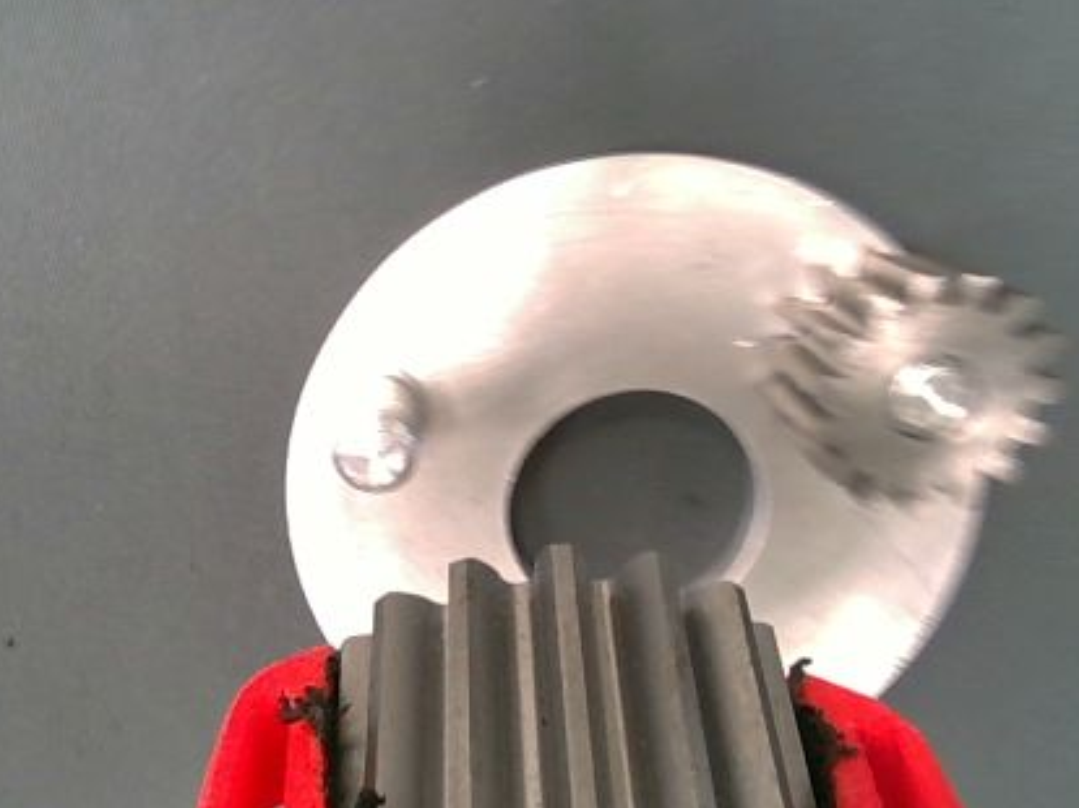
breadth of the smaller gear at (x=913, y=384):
0.044 m.
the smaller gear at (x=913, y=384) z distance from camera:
0.165 m.
